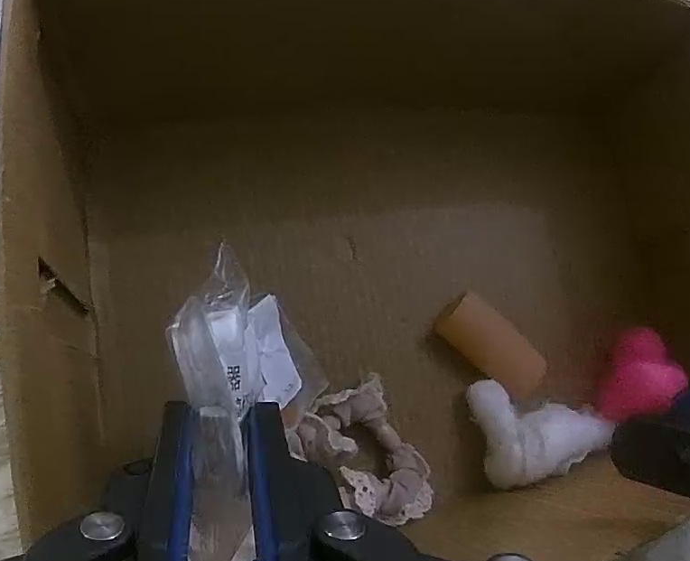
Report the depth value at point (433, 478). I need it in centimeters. Approx. 20.9 centimeters.
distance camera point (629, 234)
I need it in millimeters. Approx. 274 millimeters.
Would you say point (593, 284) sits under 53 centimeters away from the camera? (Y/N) Y.
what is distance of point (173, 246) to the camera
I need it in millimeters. Approx. 207 millimeters.
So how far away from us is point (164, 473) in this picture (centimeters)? Approx. 9.1 centimeters.
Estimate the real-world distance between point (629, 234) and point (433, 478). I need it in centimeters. Approx. 16.9 centimeters.
